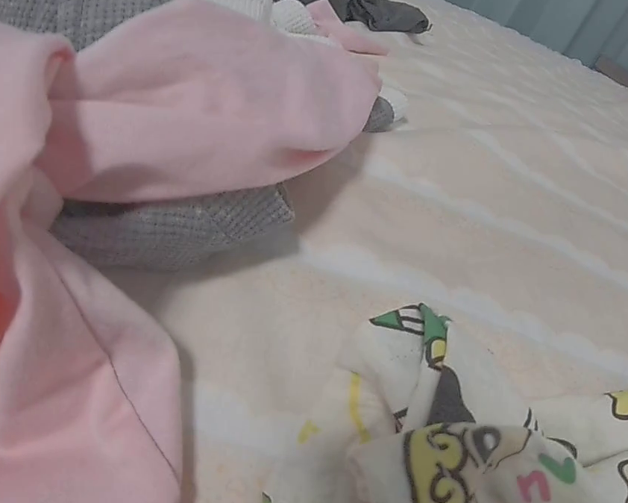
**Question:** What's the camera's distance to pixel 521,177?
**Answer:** about 0.249 metres

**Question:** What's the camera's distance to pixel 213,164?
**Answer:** about 0.116 metres

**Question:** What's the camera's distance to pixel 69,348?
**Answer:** about 0.088 metres

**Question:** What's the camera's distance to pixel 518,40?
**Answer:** about 0.746 metres

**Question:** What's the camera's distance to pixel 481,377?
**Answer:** about 0.093 metres

